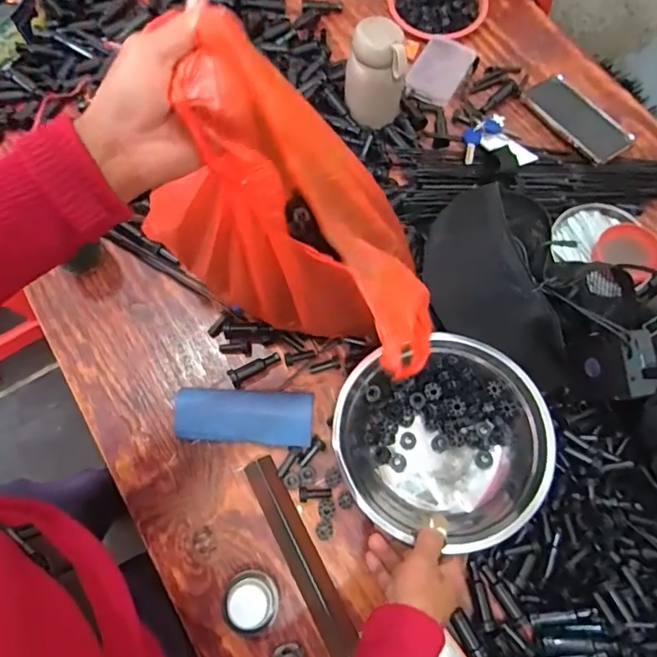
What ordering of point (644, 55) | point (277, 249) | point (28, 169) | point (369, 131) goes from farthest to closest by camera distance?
1. point (644, 55)
2. point (369, 131)
3. point (277, 249)
4. point (28, 169)

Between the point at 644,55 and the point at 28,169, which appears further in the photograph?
the point at 644,55

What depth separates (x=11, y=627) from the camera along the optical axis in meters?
0.289

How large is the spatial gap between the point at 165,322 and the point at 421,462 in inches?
14.70

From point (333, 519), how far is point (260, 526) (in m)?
0.084

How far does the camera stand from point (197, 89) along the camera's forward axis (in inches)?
12.74

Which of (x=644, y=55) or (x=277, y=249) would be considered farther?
(x=644, y=55)

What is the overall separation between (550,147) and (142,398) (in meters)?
0.679

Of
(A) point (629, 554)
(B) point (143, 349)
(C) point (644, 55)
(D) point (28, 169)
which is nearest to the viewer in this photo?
(D) point (28, 169)

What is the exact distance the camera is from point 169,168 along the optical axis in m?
0.329

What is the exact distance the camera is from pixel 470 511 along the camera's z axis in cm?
52.8

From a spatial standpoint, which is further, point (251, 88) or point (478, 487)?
point (478, 487)

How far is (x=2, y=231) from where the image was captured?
0.996ft

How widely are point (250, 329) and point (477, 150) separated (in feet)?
1.368

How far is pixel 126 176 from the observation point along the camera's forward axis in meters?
0.317

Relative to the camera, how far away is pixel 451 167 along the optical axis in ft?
2.318

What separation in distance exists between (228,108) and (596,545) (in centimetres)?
54.4

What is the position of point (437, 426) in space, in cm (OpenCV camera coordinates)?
(12.6, 11.2, 56.6)

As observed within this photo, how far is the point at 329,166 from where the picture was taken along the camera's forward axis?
1.415 ft

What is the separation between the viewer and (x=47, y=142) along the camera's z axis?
0.300m

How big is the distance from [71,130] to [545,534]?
0.578 m

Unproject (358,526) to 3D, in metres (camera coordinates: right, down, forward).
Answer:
(0.034, 0.225, 0.560)

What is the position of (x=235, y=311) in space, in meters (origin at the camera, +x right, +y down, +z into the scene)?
(-0.120, -0.022, 0.639)
